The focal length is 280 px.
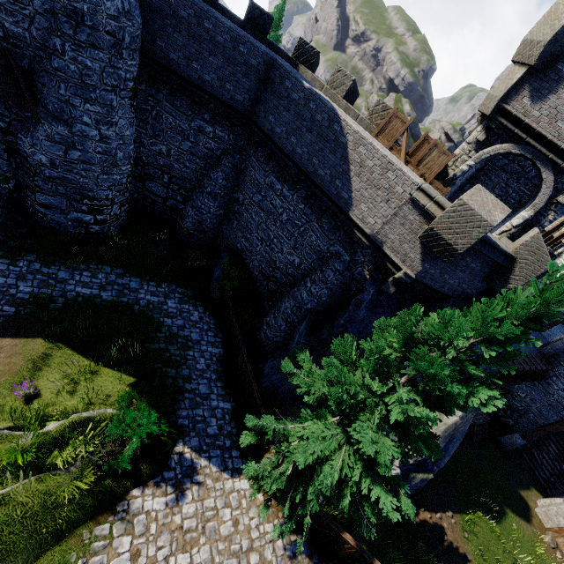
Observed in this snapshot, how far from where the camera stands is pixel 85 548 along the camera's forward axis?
6188 mm

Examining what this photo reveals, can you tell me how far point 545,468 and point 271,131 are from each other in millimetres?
30372

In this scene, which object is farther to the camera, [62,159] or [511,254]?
[62,159]

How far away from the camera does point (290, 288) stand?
15133mm

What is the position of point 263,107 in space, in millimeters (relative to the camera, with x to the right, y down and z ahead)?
(-873, -8023, 13000)

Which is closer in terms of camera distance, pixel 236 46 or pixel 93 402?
pixel 93 402

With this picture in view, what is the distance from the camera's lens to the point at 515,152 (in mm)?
11445

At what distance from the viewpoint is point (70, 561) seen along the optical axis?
19.5 ft

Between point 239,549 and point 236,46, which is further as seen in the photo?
point 236,46

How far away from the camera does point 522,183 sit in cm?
1469

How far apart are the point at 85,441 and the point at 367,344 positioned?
7.77 metres

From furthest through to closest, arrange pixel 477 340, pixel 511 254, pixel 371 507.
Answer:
pixel 511 254 → pixel 371 507 → pixel 477 340

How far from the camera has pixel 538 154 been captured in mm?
11078

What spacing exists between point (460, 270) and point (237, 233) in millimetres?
11463

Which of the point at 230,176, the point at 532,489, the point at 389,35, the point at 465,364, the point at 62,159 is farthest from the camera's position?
the point at 389,35

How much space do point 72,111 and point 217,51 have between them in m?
6.23

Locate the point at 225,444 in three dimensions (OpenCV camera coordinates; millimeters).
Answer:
(-2016, 5766, 10000)

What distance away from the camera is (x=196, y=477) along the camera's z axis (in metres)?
8.64

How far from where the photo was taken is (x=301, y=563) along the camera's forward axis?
28.9 ft

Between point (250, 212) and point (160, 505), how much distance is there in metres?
12.9

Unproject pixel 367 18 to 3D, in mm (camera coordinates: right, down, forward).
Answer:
(23201, -72009, 76938)

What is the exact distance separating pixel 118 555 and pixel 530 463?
28013mm

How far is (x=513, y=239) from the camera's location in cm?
1238
